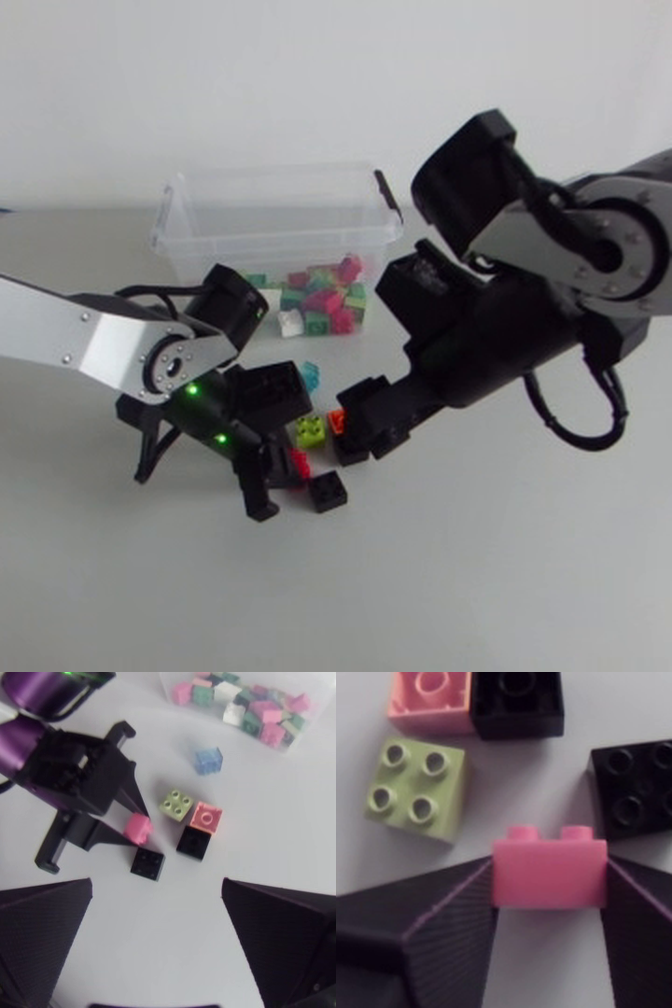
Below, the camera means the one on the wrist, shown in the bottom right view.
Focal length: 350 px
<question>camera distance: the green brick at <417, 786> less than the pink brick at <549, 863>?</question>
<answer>No.</answer>
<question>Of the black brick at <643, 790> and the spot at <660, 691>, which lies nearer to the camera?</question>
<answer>The black brick at <643, 790>.</answer>
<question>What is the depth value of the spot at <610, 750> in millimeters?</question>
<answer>111 millimeters.</answer>
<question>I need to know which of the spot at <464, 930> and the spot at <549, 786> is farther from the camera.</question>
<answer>The spot at <549, 786>.</answer>
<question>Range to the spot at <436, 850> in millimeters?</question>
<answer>135 millimeters.</answer>
